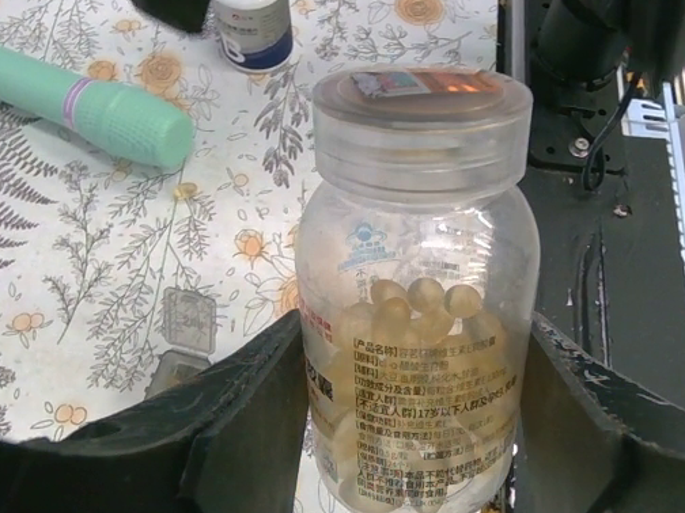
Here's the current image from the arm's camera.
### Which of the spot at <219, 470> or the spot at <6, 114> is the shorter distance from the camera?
spot at <219, 470>

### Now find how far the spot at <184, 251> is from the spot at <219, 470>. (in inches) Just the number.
12.1

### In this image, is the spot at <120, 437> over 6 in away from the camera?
no

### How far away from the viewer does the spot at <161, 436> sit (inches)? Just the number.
2.9

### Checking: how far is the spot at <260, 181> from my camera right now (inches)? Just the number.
15.6

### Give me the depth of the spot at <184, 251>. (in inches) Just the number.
14.8

